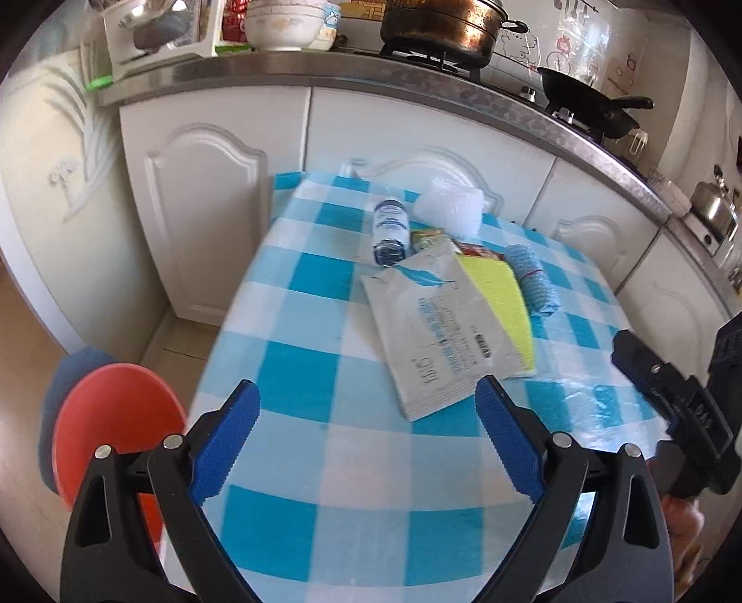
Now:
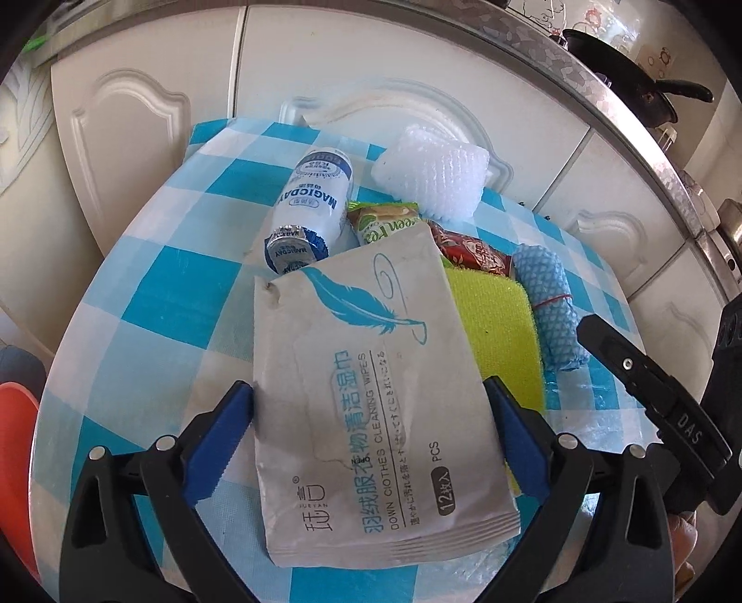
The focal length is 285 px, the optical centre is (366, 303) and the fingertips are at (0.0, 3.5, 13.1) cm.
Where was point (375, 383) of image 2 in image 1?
[440, 308]
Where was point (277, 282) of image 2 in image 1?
[379, 274]
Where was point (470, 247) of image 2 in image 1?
[477, 249]
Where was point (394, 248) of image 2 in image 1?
[435, 251]
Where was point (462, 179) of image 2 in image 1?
[468, 210]
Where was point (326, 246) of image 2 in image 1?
[405, 250]
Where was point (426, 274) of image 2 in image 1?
[451, 260]
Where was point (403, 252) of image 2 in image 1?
[439, 251]
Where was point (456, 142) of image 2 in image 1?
[463, 187]
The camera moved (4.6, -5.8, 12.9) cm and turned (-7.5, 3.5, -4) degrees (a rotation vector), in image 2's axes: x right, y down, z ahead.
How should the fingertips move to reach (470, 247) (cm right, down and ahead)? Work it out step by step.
Same point in image 1: (477, 249)
Lens distortion: small
With the camera's turn undone = (477, 249) rotated by (7.5, -3.5, 4) degrees = (465, 218)
Disparity in y = 218 - 247 = -29 px
Pixels from centre = 218 - 303 = -85 px
Depth = (focal length * move down - pixels from centre * move ahead) / disparity = (285 * (-5.8) - (-85) * 12.9) / (-29) = (-1653 - (-1096.5)) / (-29) = -556.5 / (-29) = 19.2 cm
Right of the camera: about 7.4 cm
Down from the camera: about -4.0 cm
From the fingertips = (right, down, depth) - fingertips = (7.4, -4.0, 19.2) - (0.0, 3.5, 13.1) = (7.4, -7.5, 6.1) cm
If I closed now, would that point be between the fingertips? no
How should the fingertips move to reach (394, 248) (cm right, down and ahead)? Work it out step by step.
Same point in image 1: (435, 251)
Lens distortion: too large to triangulate
Depth by eye: about 12.3 cm
Right of the camera = (x - centre x) * depth / focal length = (394 - 366) * 12.3 / 285 = 1.2 cm
Down from the camera = (y - centre y) * depth / focal length = (248 - 303) * 12.3 / 285 = -2.4 cm
From the fingertips = (right, down, depth) - fingertips = (1.2, -2.4, 12.3) - (0.0, 3.5, 13.1) = (1.2, -5.9, -0.8) cm
If I closed now, would that point be between the fingertips? no
